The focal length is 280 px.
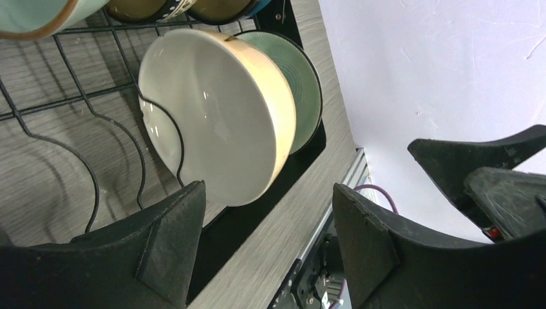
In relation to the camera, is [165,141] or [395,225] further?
[165,141]

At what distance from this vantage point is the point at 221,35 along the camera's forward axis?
152mm

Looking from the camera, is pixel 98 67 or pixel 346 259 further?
pixel 98 67

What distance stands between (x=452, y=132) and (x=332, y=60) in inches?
11.17

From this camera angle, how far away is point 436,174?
0.799ft

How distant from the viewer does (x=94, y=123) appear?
0.618 ft

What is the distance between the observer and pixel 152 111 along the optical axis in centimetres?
20.6

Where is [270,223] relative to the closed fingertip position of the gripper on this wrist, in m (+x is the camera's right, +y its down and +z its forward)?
(0.000, 0.065, 0.195)

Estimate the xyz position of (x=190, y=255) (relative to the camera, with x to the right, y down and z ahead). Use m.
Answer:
(-0.036, 0.043, 0.120)

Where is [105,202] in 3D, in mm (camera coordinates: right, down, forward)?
(-115, 32, 190)

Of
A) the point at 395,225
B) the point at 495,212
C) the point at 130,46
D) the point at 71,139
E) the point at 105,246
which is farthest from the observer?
the point at 130,46

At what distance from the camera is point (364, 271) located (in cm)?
9.7

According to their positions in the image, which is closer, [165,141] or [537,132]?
[165,141]

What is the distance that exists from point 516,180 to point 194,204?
0.547 feet

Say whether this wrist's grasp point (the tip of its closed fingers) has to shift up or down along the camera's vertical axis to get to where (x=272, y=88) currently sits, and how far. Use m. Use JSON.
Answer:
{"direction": "up", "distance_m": 0.055}

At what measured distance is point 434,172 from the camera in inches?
9.58

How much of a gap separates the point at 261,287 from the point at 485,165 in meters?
0.26

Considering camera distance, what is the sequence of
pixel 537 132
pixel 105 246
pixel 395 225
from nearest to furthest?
pixel 105 246
pixel 395 225
pixel 537 132

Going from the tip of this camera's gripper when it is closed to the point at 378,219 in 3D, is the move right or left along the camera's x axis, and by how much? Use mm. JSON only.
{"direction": "right", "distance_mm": 37}

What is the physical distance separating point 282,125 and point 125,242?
103 millimetres

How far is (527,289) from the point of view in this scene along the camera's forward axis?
0.04 metres

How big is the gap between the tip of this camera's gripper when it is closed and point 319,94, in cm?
10.3

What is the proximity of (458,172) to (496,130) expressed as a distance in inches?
15.13

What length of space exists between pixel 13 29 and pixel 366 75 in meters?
0.56

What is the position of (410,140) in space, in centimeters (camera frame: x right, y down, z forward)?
(30.0, -3.4, 60.4)

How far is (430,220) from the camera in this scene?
0.67m

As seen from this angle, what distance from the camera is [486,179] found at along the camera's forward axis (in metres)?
0.15
